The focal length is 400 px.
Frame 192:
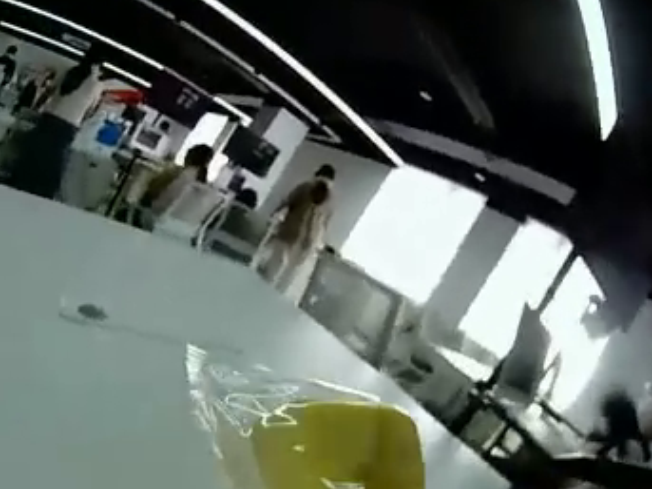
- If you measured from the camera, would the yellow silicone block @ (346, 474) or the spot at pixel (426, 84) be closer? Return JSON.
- {"value": "yellow silicone block @ (346, 474)"}
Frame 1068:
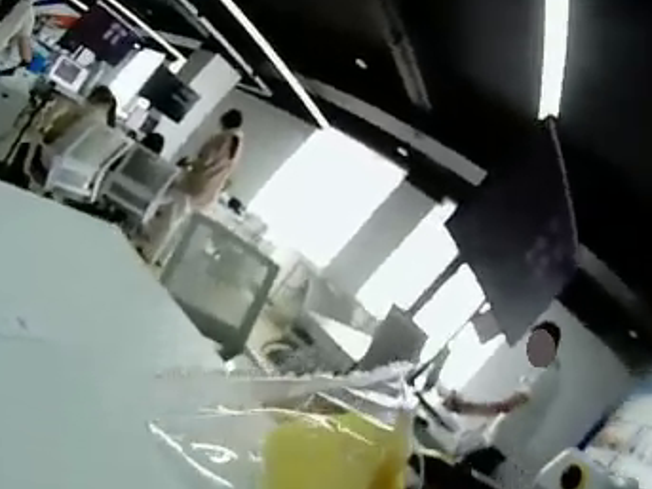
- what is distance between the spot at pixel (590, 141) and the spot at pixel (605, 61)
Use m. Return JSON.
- {"value_m": 0.72}
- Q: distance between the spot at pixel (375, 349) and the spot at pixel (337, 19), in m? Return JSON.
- {"value_m": 3.33}
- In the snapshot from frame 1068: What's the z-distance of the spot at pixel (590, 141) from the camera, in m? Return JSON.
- {"value_m": 2.17}
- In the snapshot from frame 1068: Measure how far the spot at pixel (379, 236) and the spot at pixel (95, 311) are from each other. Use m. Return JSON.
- {"value_m": 4.11}
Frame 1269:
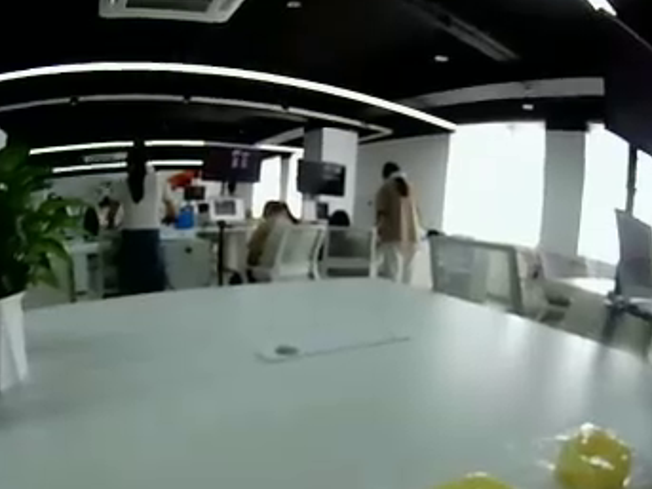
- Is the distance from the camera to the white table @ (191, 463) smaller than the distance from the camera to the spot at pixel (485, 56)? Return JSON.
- {"value": true}
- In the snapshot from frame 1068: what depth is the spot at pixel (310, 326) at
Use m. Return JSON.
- {"value_m": 2.26}
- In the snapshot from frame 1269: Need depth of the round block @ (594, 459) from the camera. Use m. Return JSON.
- {"value_m": 0.26}
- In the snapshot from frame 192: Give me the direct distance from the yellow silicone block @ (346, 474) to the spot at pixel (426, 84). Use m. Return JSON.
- {"value_m": 3.98}
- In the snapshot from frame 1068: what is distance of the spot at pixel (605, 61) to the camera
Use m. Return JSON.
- {"value_m": 1.56}
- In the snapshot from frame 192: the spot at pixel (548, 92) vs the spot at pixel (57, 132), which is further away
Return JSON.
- {"value": "spot at pixel (548, 92)"}
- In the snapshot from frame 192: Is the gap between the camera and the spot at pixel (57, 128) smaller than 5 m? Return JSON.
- {"value": true}
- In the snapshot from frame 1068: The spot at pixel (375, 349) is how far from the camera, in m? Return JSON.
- {"value_m": 0.85}
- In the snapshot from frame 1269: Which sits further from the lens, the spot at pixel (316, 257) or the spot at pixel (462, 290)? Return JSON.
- {"value": "spot at pixel (316, 257)"}
